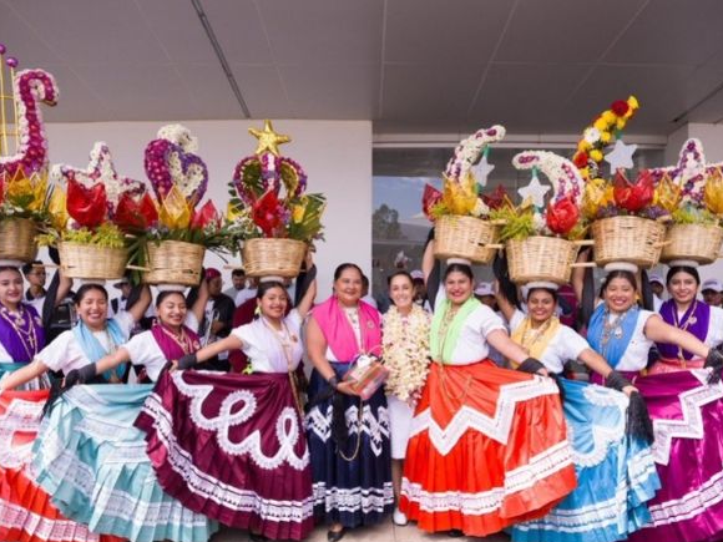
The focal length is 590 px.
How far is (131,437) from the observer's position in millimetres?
3392

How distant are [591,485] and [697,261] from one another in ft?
5.39

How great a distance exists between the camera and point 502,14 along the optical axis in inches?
216

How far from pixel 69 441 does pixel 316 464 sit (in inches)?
58.5

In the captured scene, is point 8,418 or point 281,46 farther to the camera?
point 281,46

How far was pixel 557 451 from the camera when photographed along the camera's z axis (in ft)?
10.9

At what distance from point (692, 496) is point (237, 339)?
2.81 m

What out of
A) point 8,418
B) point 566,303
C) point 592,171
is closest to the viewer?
point 8,418

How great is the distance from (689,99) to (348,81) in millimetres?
4345

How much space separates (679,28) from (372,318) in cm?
433

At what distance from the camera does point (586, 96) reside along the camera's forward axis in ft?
24.5

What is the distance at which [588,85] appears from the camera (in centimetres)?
712

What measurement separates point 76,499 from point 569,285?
3.99m

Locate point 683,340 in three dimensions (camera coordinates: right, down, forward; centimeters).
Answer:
(193, 42, 354)

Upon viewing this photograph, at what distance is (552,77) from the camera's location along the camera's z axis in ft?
22.7

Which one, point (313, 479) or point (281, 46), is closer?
point (313, 479)

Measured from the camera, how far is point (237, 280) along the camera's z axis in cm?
701

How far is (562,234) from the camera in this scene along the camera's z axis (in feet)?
12.3

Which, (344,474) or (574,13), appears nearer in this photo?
(344,474)

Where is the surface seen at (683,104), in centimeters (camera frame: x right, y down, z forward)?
(415, -214, 775)

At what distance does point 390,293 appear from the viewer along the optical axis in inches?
157

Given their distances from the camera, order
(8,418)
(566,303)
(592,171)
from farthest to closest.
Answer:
(566,303)
(592,171)
(8,418)

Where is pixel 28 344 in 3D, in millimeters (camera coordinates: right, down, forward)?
(-2132, 472, 3675)
